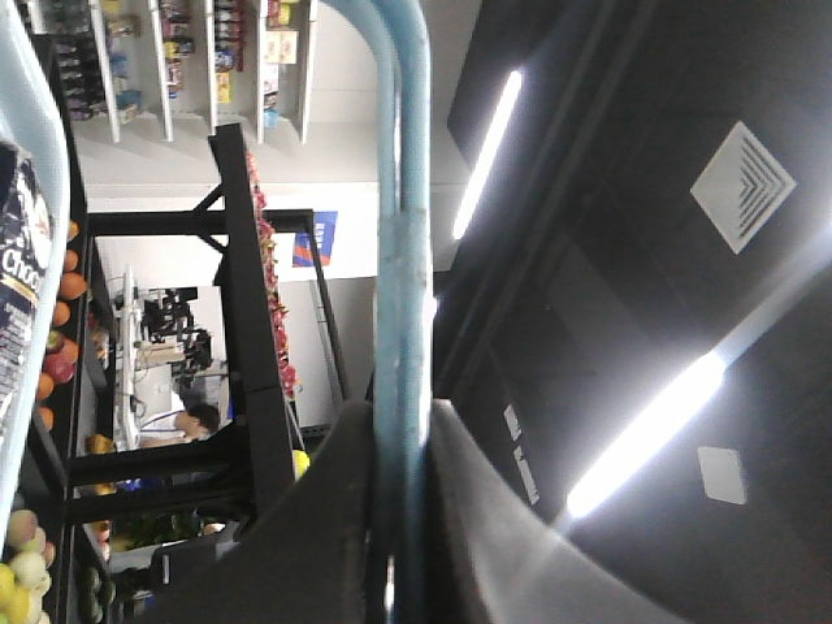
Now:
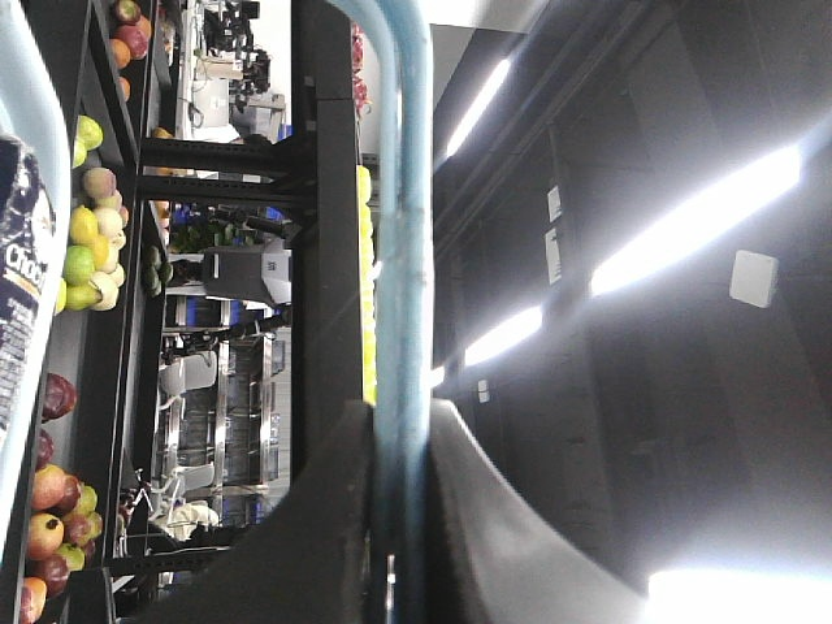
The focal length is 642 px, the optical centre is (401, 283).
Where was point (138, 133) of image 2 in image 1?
[65, 457]
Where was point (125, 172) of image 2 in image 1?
[51, 501]
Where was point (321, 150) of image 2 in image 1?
[254, 443]
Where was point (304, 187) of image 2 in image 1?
[245, 478]
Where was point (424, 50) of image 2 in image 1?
moved
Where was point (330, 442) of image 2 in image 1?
on the gripper
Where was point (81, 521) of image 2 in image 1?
out of view
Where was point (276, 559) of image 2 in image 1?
on the gripper
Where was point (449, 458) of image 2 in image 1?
on the gripper
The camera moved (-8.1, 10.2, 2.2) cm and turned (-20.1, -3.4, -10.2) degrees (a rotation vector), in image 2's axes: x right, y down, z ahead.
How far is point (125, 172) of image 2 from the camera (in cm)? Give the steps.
Same point in image 1: (51, 501)
Lens distortion: small
Without the rotation = (51, 501) rotated by (20.1, 3.4, 10.2) degrees = (100, 209)
Parallax in y = 209 − 172 = 37 px
Pixels from centre = 209 − 283 = -74 px
Depth = (focal length × move down − pixels from centre × move ahead) / parallax = (642 × 10.2 − (-74) × 2.2) / 37 = (6548.4 − (-162.8)) / 37 = 6711.2 / 37 = 181.4 cm
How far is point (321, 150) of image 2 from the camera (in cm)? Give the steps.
Same point in image 1: (254, 443)
Lens distortion: small
Without the rotation = (254, 443) rotated by (20.1, 3.4, 10.2) degrees = (291, 191)
Parallax in y = 191 − 150 = 41 px
Pixels from centre = 191 − 283 = -92 px
Depth = (focal length × move down − pixels from centre × move ahead) / parallax = (642 × 10.2 − (-92) × 2.2) / 41 = (6548.4 − (-202.4)) / 41 = 6750.8 / 41 = 164.7 cm
